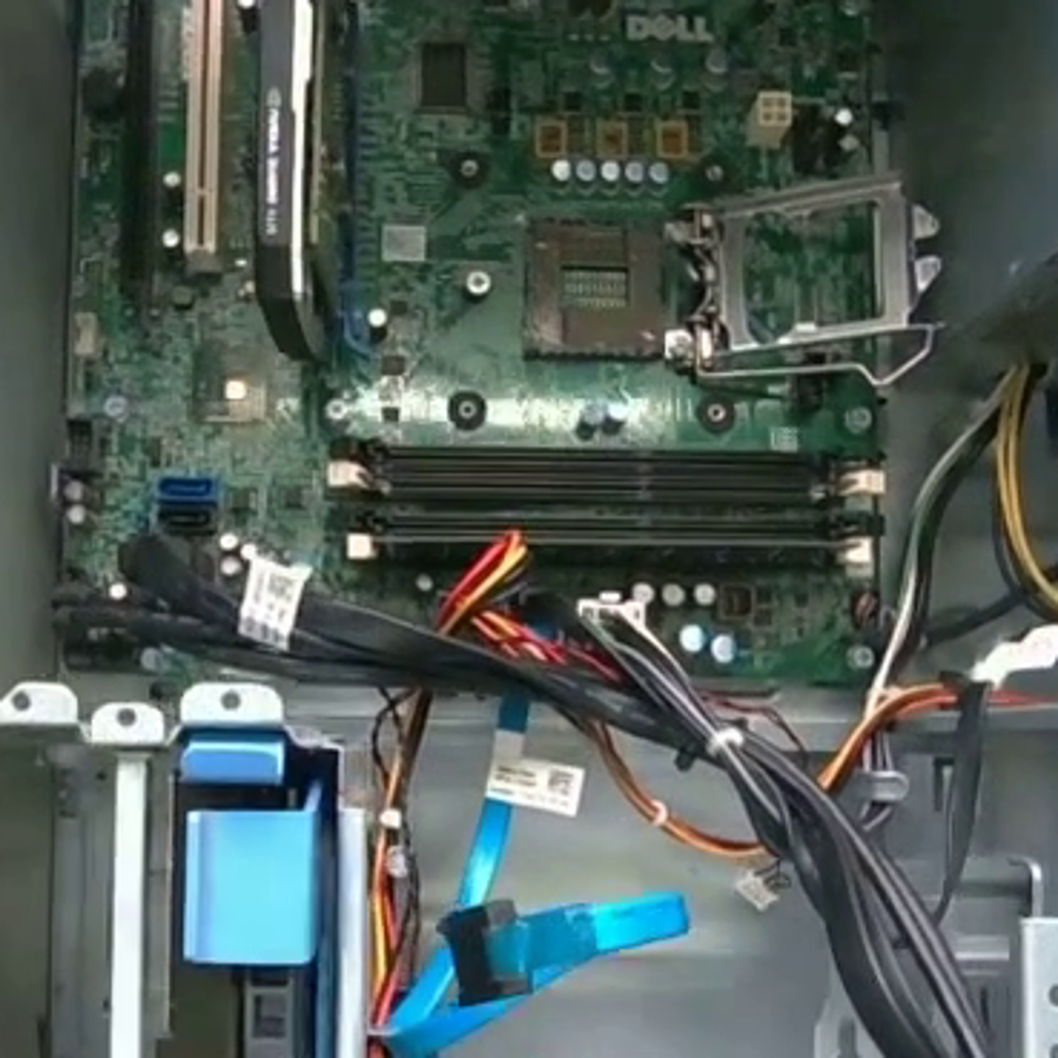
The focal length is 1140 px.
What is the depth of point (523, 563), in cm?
27.7
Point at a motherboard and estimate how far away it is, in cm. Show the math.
Pixel: (463, 265)
Edge pixels: (74, 296), (898, 340)
Apparent size = √((898 - 74)² + (340 - 296)²) = 825 px
Physical size ≈ 24.2 cm
Distance from the camera = focal length × physical size / apparent size = 1140 × 24.2 / 825 = 33.4 cm
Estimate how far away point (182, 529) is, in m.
0.331
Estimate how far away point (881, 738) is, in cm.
31.8
